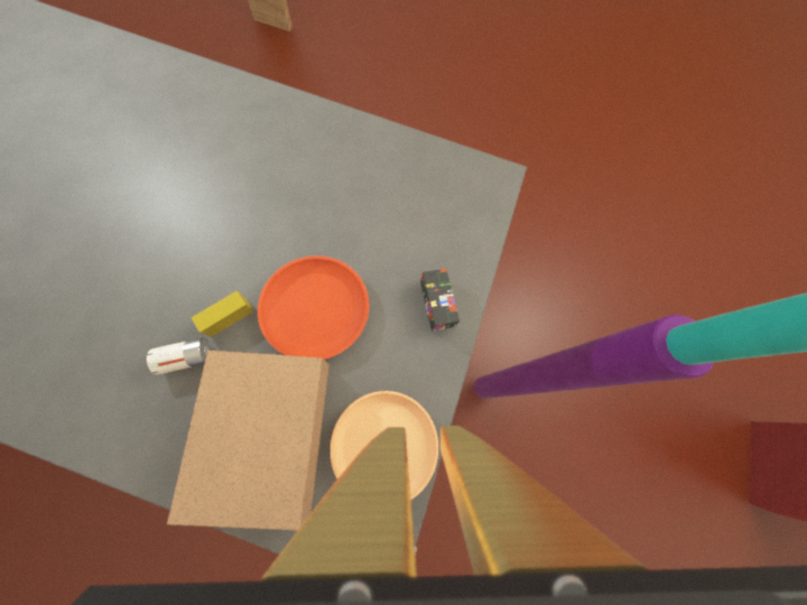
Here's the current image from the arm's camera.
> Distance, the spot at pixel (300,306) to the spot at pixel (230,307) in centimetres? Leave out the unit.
8.8
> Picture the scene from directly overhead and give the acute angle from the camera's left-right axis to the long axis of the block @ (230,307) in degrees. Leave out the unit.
36
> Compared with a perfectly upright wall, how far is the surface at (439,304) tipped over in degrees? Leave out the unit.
90
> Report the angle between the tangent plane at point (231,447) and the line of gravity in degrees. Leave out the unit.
90
